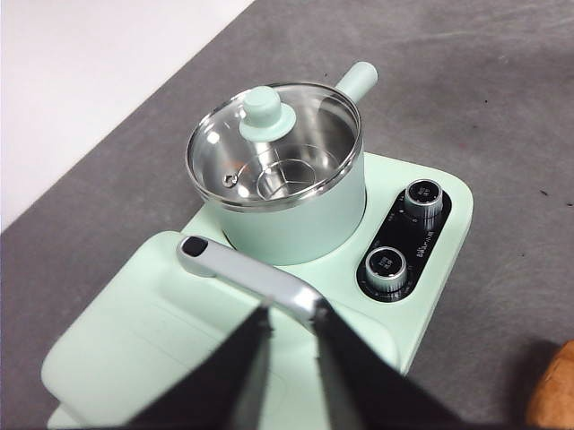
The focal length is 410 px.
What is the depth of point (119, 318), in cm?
34.2
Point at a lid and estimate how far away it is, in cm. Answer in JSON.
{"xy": [293, 163], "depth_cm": 42.3}
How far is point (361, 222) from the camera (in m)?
0.392
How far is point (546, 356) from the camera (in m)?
0.337
